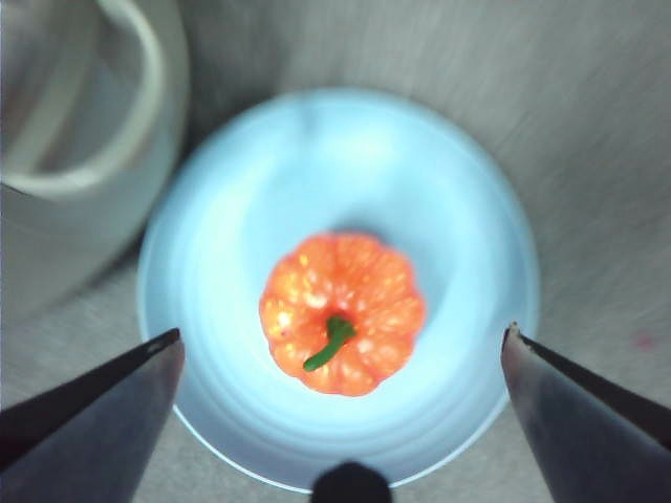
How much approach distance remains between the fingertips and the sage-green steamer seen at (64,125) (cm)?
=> Roughly 4.7 cm ahead of the tips.
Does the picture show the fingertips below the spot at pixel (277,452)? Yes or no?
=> No.
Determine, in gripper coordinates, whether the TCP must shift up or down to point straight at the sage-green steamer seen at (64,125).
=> The gripper should go up.
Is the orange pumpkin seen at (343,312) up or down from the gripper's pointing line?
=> Move down.
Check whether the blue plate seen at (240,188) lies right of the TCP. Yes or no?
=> no
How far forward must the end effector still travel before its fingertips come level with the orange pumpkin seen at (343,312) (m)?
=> Around 0.068 m forward.
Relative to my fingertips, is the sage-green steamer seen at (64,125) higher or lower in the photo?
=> In the photo, the sage-green steamer seen at (64,125) appears higher than the fingertips.
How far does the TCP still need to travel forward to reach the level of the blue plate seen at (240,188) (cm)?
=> Close to 14.4 cm.
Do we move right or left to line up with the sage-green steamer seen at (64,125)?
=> The answer is left.
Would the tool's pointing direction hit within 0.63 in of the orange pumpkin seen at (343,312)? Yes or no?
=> no
